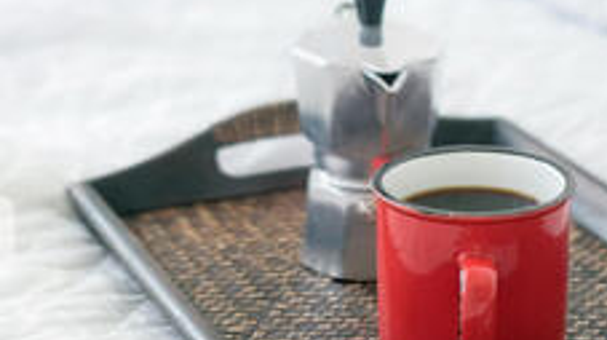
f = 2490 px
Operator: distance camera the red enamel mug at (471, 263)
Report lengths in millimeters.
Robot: 1083mm
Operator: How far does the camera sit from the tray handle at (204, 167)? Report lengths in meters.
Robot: 1.315m
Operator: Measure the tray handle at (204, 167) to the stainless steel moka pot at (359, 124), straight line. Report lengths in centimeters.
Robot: 13.7cm
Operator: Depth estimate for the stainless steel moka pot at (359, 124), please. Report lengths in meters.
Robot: 1.211m
